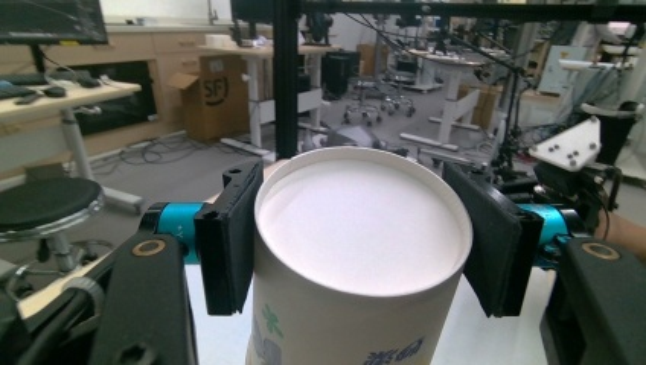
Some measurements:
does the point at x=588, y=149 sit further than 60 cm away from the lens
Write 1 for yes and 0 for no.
0
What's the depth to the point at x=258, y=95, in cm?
227.6 cm
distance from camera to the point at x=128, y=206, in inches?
65.2 in
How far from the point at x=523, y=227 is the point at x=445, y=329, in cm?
35.9 cm
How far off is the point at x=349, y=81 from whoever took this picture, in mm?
4279 mm
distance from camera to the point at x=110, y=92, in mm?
1370 mm
